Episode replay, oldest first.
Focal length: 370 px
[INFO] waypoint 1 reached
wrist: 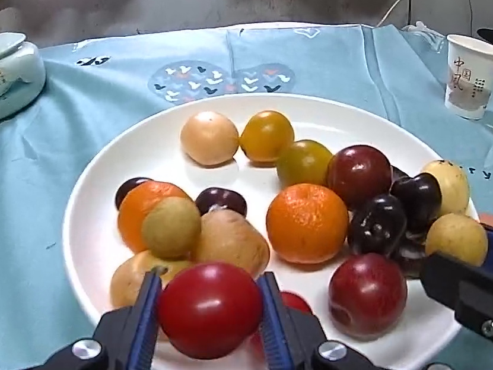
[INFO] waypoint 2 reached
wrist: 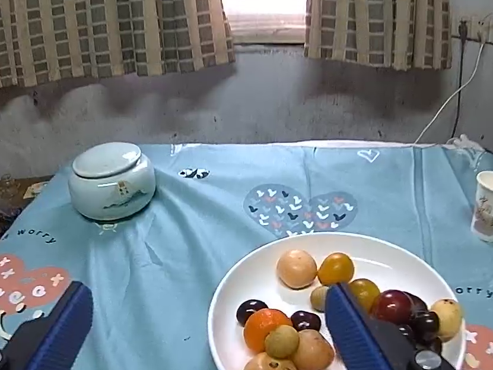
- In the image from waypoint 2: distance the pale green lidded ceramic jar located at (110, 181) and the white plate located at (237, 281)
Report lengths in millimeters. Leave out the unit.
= 238
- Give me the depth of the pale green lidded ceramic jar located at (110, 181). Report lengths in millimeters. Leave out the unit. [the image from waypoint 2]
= 508
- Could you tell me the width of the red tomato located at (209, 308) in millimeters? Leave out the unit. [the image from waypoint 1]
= 32
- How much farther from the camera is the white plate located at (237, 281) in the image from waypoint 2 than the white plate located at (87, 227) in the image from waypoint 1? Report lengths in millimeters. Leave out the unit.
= 169
